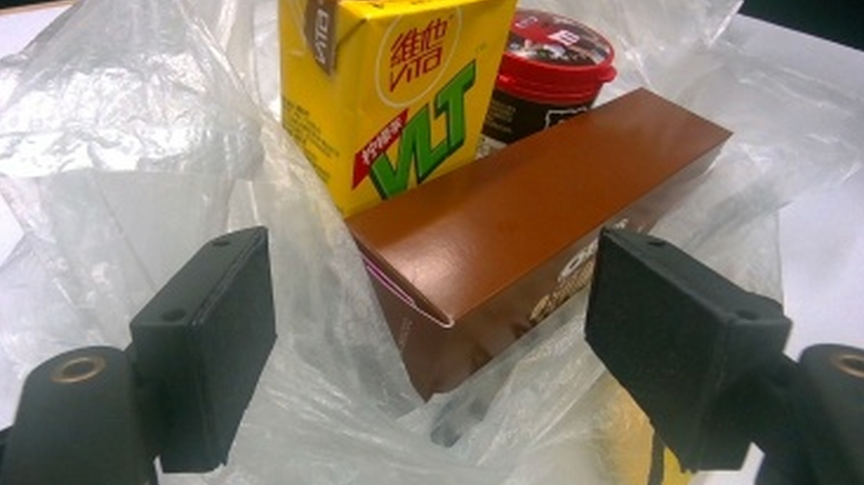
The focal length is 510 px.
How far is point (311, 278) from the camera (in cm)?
15.1
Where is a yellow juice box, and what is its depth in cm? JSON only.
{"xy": [389, 60], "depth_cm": 14.3}
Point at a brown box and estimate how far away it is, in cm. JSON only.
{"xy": [479, 243], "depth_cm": 15.4}
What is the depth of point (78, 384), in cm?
6.9
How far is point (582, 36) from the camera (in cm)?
22.4
